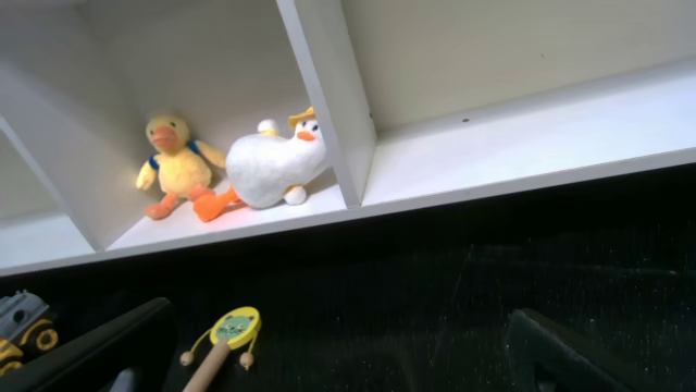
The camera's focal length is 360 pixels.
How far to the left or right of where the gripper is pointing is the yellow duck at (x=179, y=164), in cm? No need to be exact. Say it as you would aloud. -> left by twenty-two centimetres
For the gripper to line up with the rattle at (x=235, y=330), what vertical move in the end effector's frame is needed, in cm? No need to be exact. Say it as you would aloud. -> down by twenty centimetres
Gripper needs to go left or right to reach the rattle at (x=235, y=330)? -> left
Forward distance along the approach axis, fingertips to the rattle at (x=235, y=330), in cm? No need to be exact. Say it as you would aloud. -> sixteen centimetres
